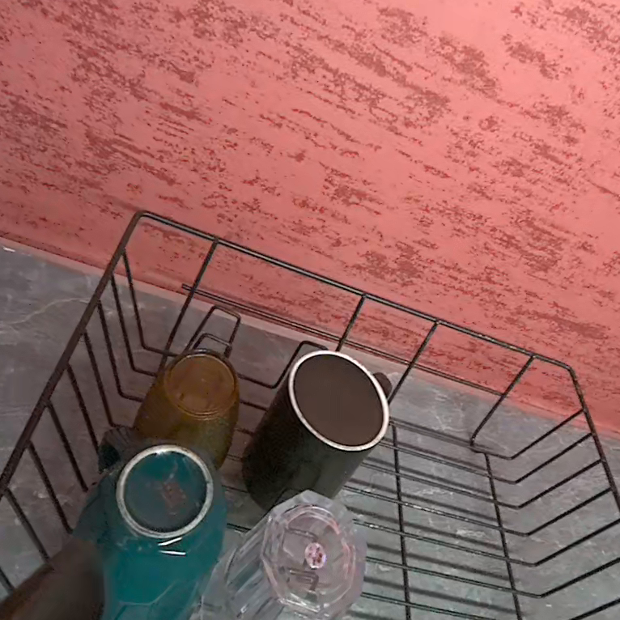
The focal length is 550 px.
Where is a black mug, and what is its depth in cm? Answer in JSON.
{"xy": [329, 412], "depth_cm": 38.0}
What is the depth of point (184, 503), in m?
0.28
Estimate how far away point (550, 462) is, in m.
0.64
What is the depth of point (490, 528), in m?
0.54
